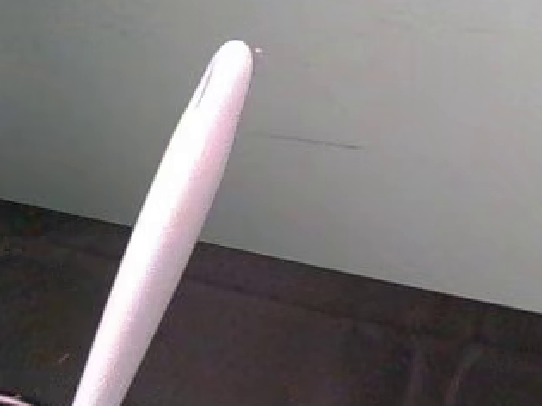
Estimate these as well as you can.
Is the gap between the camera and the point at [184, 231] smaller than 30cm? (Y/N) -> Y
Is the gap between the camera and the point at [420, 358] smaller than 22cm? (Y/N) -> N
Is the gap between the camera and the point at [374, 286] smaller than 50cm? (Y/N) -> Y
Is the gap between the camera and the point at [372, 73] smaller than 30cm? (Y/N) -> N
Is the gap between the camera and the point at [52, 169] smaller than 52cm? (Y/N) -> N
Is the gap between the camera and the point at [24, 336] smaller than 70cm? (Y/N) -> Y
